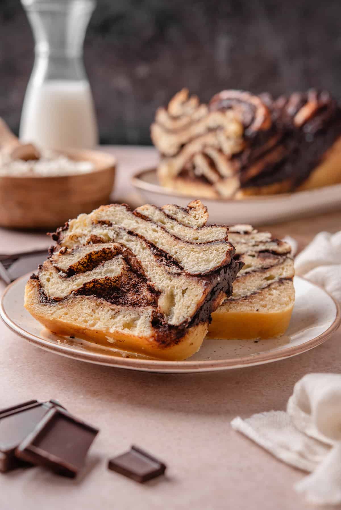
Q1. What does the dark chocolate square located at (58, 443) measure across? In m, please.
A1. 0.038 meters

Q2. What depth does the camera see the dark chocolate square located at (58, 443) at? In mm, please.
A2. About 406 millimeters from the camera.

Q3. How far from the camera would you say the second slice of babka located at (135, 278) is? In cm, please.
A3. It's 50.1 centimeters away.

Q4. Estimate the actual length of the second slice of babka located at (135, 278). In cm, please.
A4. It measures roughly 11.7 centimeters.

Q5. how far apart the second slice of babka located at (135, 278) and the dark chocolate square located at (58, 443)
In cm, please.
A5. Best guess: 12.1 centimeters.

